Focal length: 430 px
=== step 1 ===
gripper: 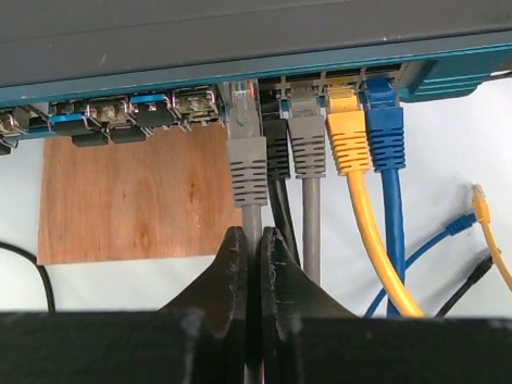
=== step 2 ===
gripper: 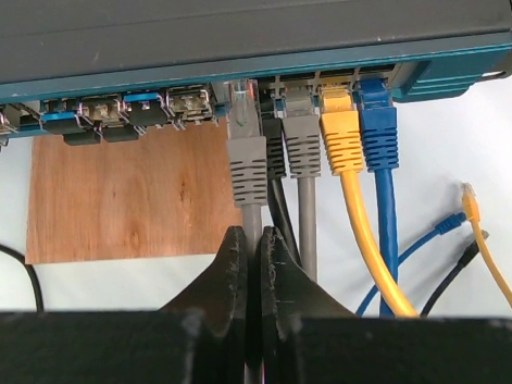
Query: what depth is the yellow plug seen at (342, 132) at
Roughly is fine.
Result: 15 cm
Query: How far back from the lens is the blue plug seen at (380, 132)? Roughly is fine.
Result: 15 cm
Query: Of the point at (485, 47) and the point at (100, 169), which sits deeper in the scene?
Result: the point at (100, 169)
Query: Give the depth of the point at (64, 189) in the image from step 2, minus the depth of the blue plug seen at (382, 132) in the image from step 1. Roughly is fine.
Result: 29 cm
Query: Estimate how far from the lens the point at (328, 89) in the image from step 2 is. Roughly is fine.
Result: 16 cm
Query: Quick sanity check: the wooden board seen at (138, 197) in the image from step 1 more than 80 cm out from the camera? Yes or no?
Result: no
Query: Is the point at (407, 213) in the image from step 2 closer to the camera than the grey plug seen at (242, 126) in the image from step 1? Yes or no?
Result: no
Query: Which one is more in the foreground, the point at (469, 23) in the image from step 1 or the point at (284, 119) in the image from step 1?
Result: the point at (469, 23) in the image from step 1
